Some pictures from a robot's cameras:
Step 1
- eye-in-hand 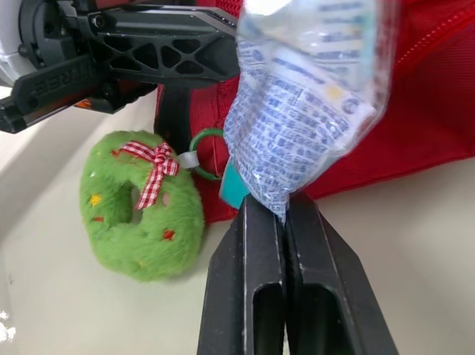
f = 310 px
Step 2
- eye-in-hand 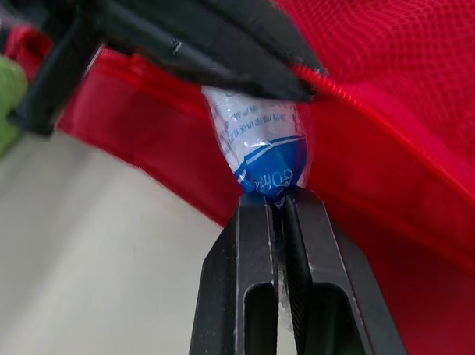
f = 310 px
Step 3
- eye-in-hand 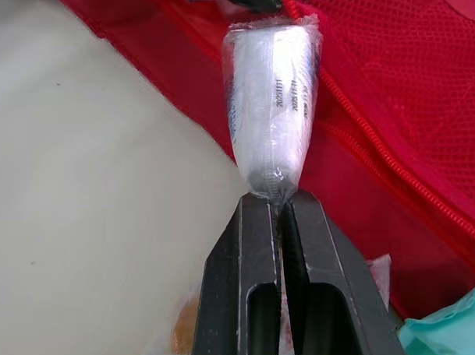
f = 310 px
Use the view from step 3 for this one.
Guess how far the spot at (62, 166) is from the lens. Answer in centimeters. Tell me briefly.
Estimated at 13.9 cm.
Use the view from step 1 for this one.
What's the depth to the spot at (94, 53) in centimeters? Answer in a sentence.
The camera is 12.8 cm from the spot at (94, 53).
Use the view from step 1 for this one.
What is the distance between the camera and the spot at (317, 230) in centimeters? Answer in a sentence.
The spot at (317, 230) sits about 6.8 cm away.
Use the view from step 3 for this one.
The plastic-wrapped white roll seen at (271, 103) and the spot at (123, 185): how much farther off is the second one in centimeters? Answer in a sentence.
I'd say 4.6 cm.
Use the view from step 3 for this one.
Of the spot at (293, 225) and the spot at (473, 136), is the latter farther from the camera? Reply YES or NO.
YES
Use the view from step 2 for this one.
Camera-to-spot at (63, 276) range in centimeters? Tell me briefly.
Maybe 15.8 cm.
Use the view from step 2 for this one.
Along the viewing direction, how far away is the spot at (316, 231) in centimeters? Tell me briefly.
Approximately 6.7 cm.
